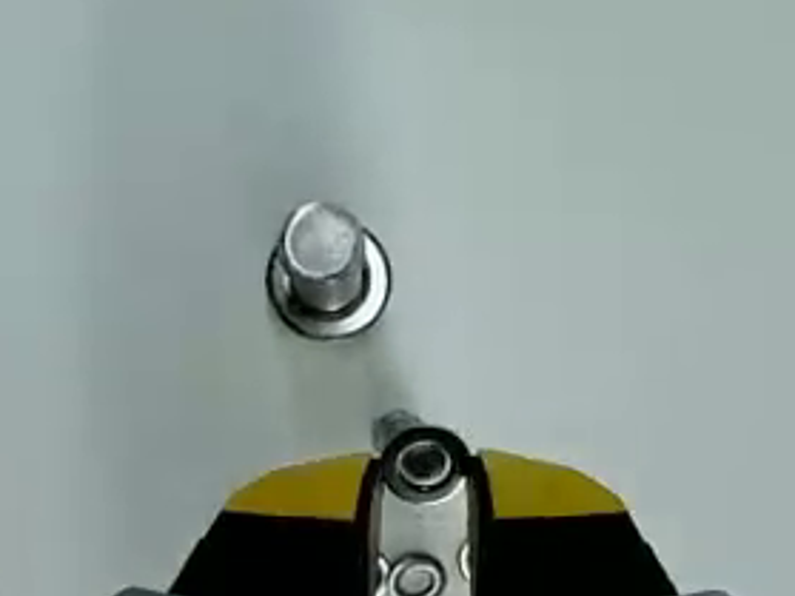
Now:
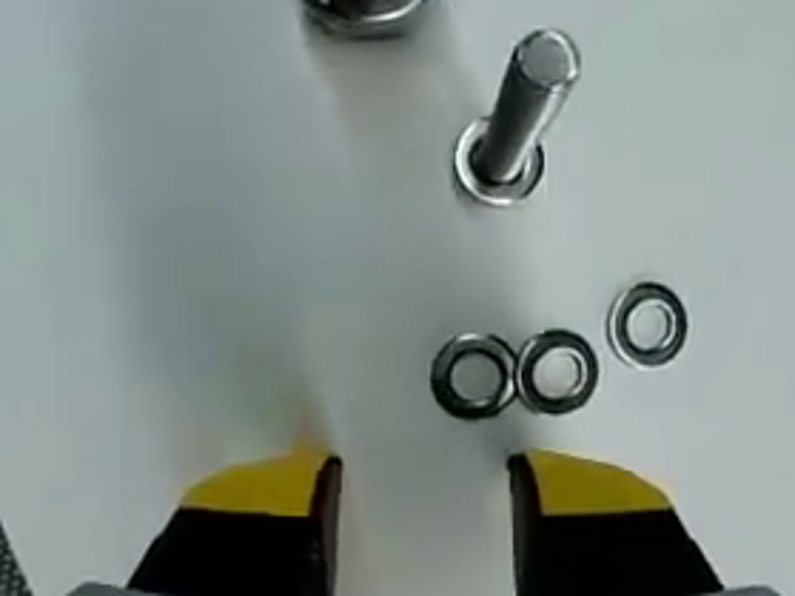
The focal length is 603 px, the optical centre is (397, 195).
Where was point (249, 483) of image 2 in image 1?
on the gripper
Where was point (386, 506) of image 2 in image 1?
out of view
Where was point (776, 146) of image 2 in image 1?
[617, 444]
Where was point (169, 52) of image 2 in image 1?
[160, 300]
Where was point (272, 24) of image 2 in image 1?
[243, 298]
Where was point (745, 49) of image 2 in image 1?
[613, 366]
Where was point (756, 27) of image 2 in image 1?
[629, 346]
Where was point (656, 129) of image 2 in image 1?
[520, 428]
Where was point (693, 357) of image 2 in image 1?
hidden
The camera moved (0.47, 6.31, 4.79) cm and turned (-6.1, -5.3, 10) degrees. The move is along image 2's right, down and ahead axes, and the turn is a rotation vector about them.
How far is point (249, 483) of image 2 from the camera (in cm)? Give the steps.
Match in image 1: it moves with the camera, so can't triangulate
Depth ≈ 9.4 cm
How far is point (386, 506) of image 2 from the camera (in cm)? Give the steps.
Match in image 1: out of view, so can't triangulate
Depth ≈ 12.4 cm
